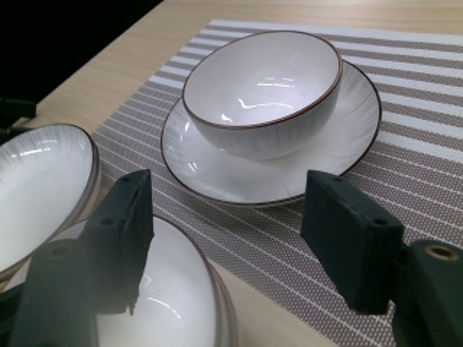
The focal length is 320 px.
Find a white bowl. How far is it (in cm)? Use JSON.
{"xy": [264, 87], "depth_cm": 26.5}
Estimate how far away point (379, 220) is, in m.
0.07
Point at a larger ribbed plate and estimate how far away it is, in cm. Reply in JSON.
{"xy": [3, 195], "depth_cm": 34.3}
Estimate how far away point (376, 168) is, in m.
0.24
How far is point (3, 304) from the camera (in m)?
0.06
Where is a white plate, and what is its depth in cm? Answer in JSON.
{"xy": [350, 136], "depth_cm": 24.7}
